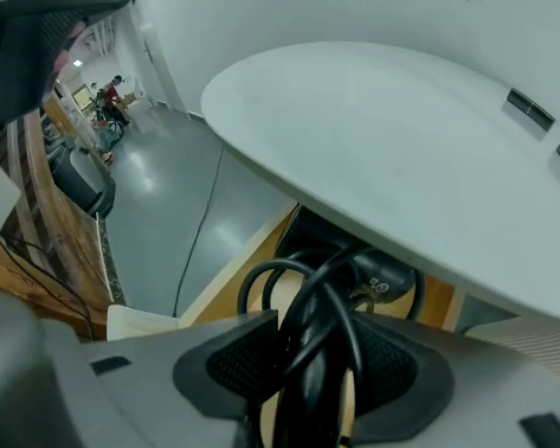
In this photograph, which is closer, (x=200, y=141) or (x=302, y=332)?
(x=302, y=332)

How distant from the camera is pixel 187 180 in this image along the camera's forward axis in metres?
1.381

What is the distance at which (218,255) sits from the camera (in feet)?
3.223

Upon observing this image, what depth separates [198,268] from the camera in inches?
38.07

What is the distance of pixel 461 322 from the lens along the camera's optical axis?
0.514 metres

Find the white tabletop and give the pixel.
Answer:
(404, 153)

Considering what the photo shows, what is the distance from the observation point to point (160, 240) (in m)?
1.134

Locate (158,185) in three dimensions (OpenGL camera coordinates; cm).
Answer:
(-108.2, 32.9, -145.4)

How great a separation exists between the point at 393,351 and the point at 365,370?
30 mm

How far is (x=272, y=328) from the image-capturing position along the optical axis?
0.095 metres

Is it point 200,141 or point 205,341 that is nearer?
point 205,341

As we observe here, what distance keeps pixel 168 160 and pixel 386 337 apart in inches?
80.75

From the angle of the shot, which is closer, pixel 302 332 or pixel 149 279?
pixel 302 332

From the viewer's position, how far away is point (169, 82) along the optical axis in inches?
62.22

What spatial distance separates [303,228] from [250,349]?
0.082 meters

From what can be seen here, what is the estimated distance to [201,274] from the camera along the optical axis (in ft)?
3.101

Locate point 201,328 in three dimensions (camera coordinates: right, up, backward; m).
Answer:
(-0.036, -0.046, -0.072)

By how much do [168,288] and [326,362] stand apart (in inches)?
44.59
